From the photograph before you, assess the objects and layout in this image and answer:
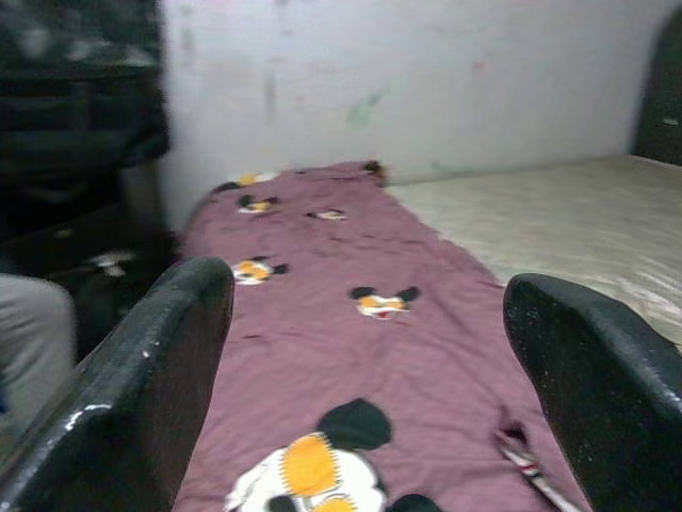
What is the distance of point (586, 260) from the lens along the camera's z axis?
38.10 inches

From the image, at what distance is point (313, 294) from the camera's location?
870 mm

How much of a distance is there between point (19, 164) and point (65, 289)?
0.285 metres

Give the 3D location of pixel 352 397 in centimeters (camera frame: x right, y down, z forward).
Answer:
(1.1, 19.9, 61.2)

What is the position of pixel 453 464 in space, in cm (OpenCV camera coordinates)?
(12.5, 23.9, 49.6)

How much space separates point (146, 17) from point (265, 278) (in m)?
0.834

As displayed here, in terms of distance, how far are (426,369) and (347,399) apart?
13.0 centimetres

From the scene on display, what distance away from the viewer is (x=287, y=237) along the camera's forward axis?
1.105 metres

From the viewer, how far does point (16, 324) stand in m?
0.778

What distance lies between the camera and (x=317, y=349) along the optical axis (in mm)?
718

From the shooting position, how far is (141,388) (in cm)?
5.9

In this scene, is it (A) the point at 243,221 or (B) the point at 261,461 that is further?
(A) the point at 243,221

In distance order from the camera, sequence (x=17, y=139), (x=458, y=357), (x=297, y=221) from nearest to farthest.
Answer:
(x=458, y=357) < (x=17, y=139) < (x=297, y=221)

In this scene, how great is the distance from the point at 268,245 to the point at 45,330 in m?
0.482

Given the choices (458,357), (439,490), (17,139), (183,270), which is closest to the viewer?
(183,270)

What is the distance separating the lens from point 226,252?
1.050m

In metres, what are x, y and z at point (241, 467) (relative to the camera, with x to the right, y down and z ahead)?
(-0.124, 0.254, 0.520)

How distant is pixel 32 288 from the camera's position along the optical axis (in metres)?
0.809

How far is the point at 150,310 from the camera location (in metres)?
0.071

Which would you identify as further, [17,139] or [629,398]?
[17,139]

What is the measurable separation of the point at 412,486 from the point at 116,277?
3.004 ft
